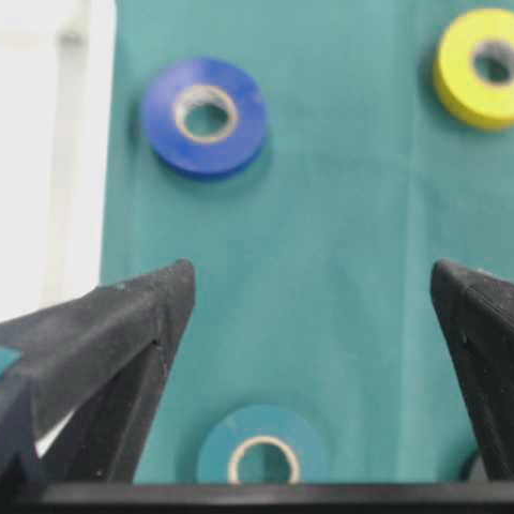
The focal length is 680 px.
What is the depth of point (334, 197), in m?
0.43
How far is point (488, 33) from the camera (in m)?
0.44
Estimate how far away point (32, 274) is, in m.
0.40
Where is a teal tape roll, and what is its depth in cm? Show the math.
Location: (261, 462)
Opposite edges: (202, 443), (322, 443)
Apparent size = 322 − 202 = 120 px
Actual size ≈ 6.5 cm
Distance = focal length × actual size / apparent size = 680 × 6.5 / 120 = 36.8 cm
